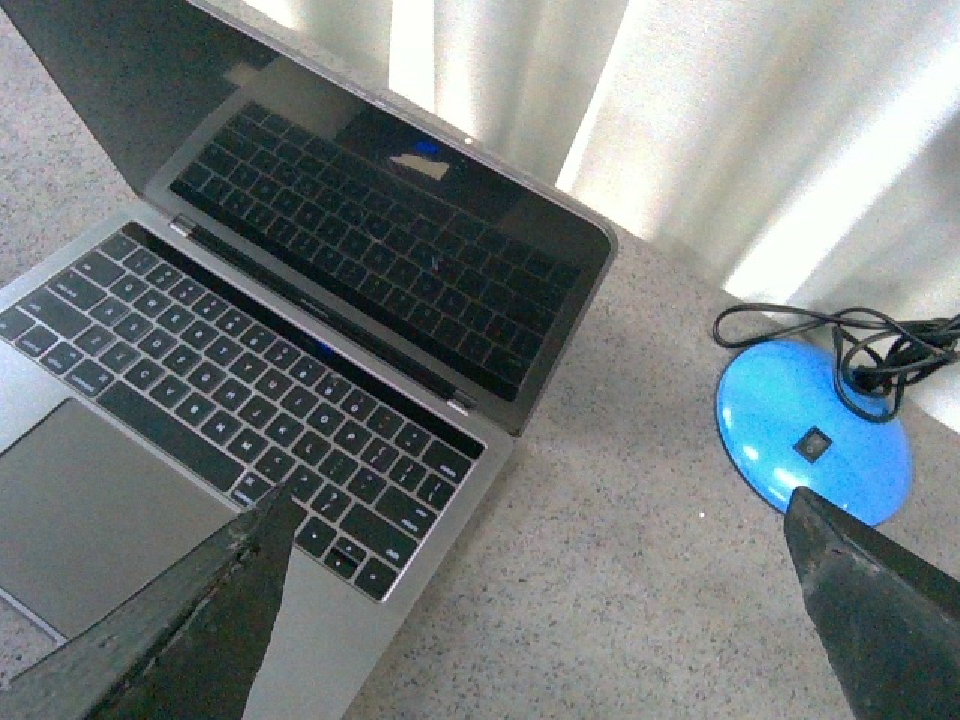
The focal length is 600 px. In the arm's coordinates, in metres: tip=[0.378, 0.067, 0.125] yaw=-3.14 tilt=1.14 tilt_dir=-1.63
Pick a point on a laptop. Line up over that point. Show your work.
Laptop: pixel (332, 306)
Going straight down, the gripper lands at: (418, 684)
Gap right in the picture ≈ -0.068 m
Gap up in the picture ≈ 0.184 m
Picture right, in the arm's axes = (cos(yaw), sin(yaw)) = (cos(-3.14), sin(-3.14)) = (-1.000, -0.002)
Picture up, in the arm's axes = (-sin(yaw), cos(yaw)) = (0.002, -1.000)
Move = gap right * picture right + gap up * picture up = -0.068 * (-1.000, -0.002) + 0.184 * (0.002, -1.000) = (0.068, -0.184) m
New position = tip + move = (0.378, 0.067) + (0.068, -0.184) = (0.446, -0.117) m
Distance to move = sqrt(0.068^2 + (-0.184)^2) = 0.196 m
Already lined up (within 0.02 m)? 0.196 >= 0.02, so no
